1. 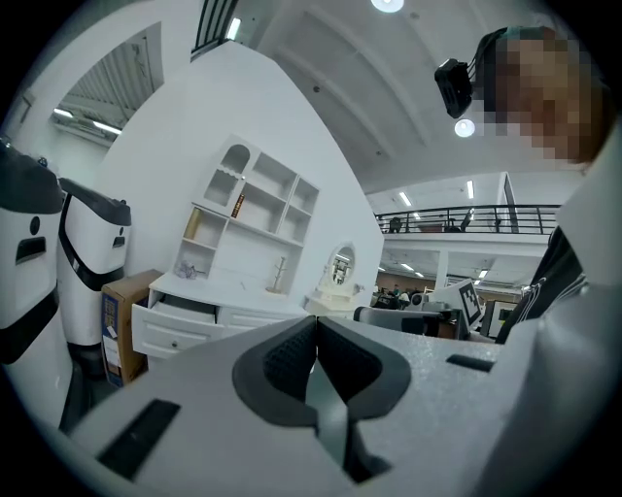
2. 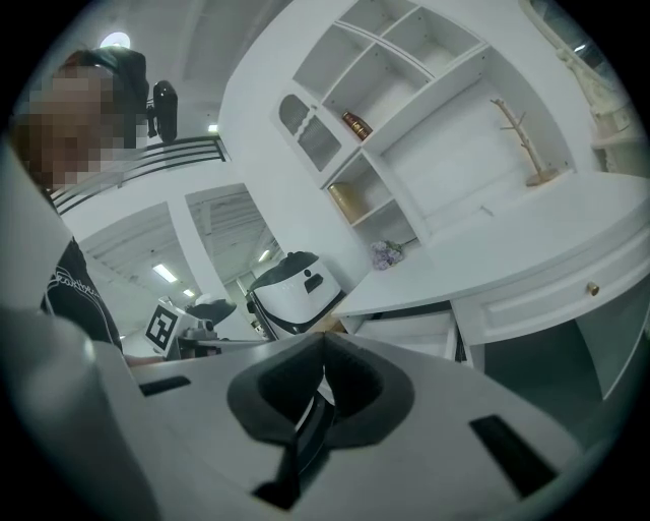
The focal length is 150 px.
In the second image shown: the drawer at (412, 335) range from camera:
0.44 metres
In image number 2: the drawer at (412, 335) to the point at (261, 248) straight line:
5.26 metres
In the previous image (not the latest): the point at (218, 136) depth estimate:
1.07 metres
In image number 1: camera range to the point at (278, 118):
1.38 metres
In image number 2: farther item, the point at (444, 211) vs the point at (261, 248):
The point at (261, 248)
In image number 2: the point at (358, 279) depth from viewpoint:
1.20 metres
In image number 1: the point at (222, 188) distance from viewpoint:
0.95 metres
